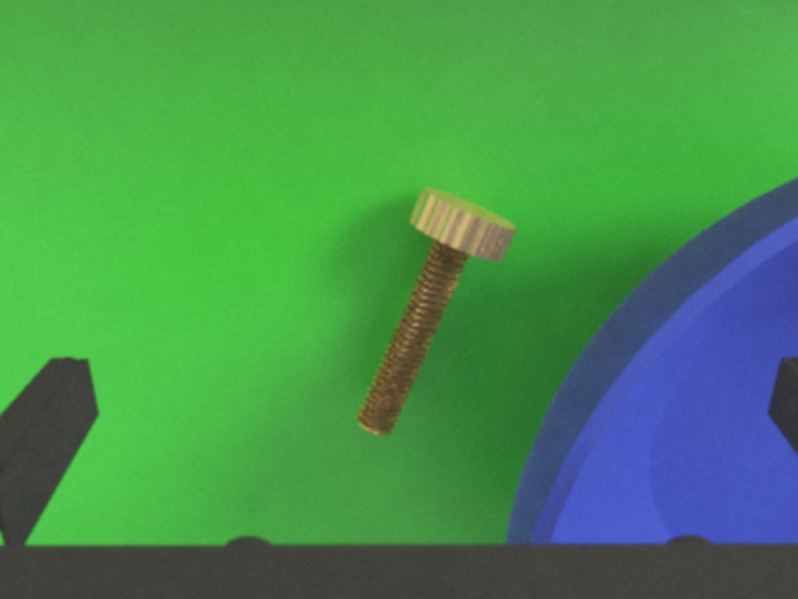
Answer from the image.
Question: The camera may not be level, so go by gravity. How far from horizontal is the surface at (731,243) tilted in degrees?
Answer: 87

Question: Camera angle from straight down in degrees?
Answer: 19

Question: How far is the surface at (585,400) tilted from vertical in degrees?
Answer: 3

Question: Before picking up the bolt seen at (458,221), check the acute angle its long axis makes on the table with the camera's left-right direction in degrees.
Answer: 67

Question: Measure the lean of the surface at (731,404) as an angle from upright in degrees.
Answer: 90

